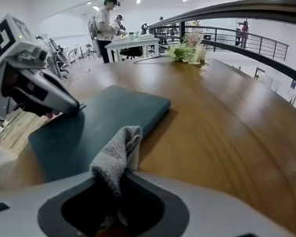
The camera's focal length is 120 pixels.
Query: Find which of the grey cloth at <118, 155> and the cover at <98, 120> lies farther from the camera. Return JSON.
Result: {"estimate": "cover"}
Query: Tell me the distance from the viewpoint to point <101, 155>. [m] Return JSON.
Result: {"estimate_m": 0.095}
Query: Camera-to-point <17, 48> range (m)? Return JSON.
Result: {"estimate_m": 0.082}
